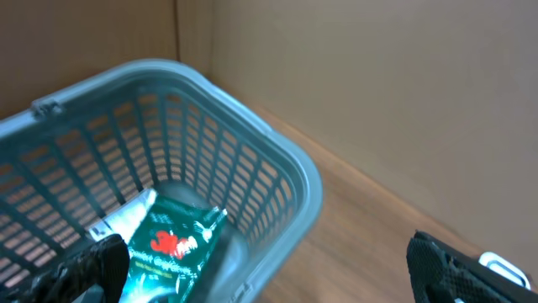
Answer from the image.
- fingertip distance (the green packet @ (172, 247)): 39 cm
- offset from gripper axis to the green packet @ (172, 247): 15 cm left and 25 cm down
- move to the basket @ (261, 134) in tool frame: 1 cm left, 6 cm down and 24 cm forward
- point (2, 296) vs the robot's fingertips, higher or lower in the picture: lower
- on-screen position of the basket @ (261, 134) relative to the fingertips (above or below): above
